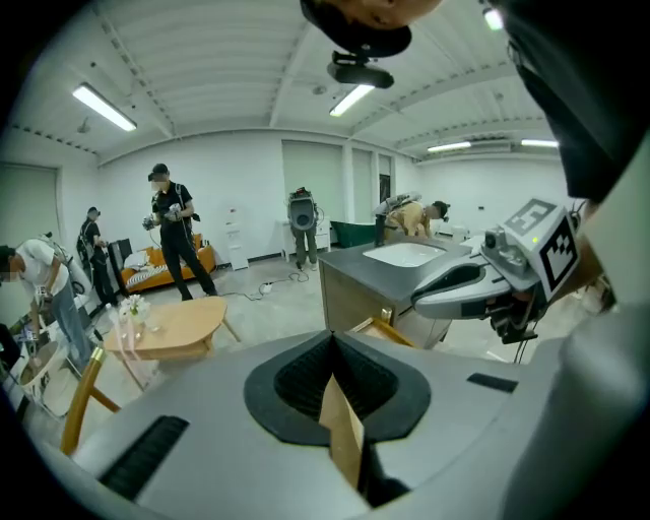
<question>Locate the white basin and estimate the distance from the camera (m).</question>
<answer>(404, 252), 0.8 metres</answer>
